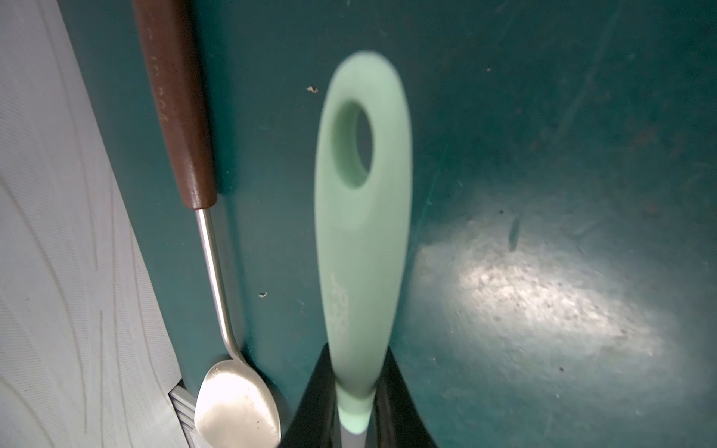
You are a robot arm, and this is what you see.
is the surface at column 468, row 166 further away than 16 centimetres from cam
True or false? False.
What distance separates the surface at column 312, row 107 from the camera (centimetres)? Approximately 11.2 centimetres.
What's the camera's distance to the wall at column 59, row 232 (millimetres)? Approximately 202 millimetres.
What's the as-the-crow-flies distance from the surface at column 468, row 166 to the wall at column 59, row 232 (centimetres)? Approximately 30.3 centimetres.
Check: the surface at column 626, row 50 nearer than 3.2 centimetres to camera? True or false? False.
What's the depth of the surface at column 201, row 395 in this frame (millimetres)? Approximately 243 millimetres.
